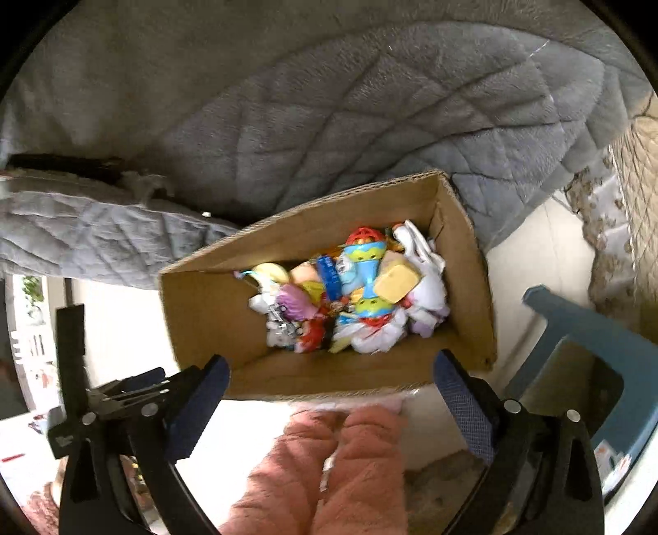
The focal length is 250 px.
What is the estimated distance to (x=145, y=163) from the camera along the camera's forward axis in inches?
4.58

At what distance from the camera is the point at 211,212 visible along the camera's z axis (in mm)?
228

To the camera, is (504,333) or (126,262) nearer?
(126,262)

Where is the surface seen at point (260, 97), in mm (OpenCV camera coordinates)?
(-37, -97, 100)

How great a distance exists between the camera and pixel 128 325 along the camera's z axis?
0.831m

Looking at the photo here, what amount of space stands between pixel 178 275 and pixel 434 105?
0.381 metres

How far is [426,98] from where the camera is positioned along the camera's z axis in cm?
11.1

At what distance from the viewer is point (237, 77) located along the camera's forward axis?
8.1 cm

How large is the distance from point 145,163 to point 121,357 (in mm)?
1159

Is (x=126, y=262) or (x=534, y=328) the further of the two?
(x=534, y=328)

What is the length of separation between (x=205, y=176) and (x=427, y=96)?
0.163m

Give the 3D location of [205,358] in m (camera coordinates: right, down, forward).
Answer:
(-0.201, 0.114, 0.356)

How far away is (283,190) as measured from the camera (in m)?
0.226

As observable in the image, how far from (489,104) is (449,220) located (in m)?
0.140

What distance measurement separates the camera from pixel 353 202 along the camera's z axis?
23.6cm

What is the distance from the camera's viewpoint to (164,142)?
107mm

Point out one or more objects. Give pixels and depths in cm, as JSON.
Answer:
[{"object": "yellow block", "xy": [397, 282], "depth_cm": 34.2}]

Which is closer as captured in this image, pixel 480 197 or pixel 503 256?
pixel 480 197
